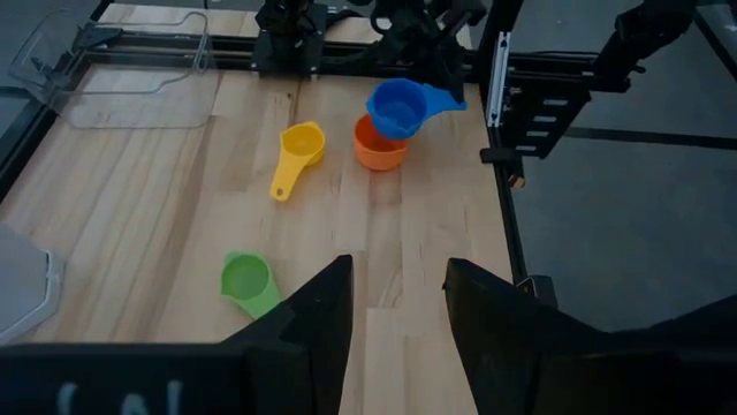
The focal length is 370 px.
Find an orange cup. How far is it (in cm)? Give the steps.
Location: (380, 151)
Edges: (354, 131), (399, 164)
Apparent span = √((399 - 354)² + (164 - 131)²) = 56 px
Actual span ≈ 8.5 cm
Distance = focal length × actual span / apparent span = 370 × 8.5 / 56 = 56.2 cm
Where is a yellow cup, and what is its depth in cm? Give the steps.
Location: (303, 137)
Edges: (279, 158), (314, 164)
Apparent span = √((314 - 279)² + (164 - 158)²) = 36 px
Actual span ≈ 5.2 cm
Distance = focal length × actual span / apparent span = 370 × 5.2 / 36 = 53.4 cm
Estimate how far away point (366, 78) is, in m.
0.705
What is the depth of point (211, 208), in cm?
54.0
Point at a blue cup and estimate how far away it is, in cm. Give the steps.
Location: (405, 102)
Edges: (372, 122), (438, 89)
Apparent span = √((438 - 372)² + (122 - 89)²) = 74 px
Actual span ≈ 10.8 cm
Distance = focal length × actual span / apparent span = 370 × 10.8 / 74 = 54.0 cm
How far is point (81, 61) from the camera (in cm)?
67.1
